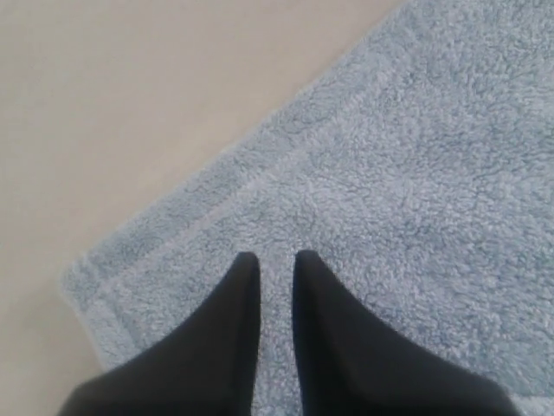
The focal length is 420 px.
Find the distance between the spot at pixel x=232, y=289 and the camera.
Options: 3.6 inches | 1.8 inches | 7.4 inches | 0.9 inches
Answer: 3.6 inches
What is the distance between the camera and the spot at pixel x=415, y=33?
Options: 8.2 inches | 1.8 inches | 3.0 inches | 5.0 inches
Answer: 8.2 inches
Q: distance between the spot at pixel x=39, y=260 and the spot at pixel x=446, y=57?
Options: 8.6 inches | 17.7 inches
Answer: 8.6 inches
Of the spot at pixel x=123, y=372 and the spot at pixel x=415, y=76, which has the smaller depth?
Options: the spot at pixel x=415, y=76 | the spot at pixel x=123, y=372
Answer: the spot at pixel x=123, y=372
